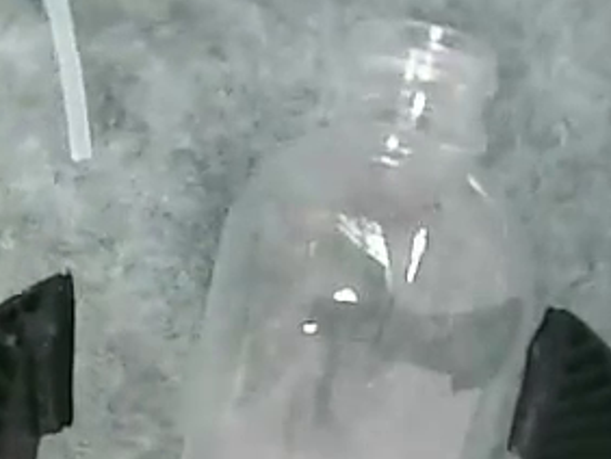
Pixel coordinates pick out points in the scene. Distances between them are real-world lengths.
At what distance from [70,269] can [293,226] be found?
0.037m

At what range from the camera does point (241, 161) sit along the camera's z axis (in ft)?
0.513

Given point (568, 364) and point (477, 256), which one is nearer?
point (568, 364)

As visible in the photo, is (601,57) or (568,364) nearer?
(568,364)

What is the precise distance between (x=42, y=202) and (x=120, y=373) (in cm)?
3.4

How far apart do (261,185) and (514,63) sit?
0.044 meters

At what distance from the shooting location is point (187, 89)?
15.0cm

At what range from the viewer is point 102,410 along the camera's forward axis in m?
0.170

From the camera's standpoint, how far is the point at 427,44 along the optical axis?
0.154 m

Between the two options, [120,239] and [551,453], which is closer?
[551,453]

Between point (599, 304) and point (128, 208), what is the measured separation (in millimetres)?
83

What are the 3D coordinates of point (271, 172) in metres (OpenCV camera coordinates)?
(-0.005, -0.009, 0.158)

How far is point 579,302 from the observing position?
17.6 centimetres

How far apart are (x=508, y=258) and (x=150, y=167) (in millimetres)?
62

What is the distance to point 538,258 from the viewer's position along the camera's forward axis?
17.2 centimetres

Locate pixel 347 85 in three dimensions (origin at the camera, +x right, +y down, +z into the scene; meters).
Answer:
(0.007, -0.023, 0.154)

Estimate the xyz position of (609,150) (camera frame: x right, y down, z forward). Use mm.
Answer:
(49, -13, 166)

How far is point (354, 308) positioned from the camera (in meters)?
0.156

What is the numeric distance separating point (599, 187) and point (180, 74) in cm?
7.2

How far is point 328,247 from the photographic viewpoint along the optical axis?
156 millimetres

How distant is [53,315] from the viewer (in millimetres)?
125
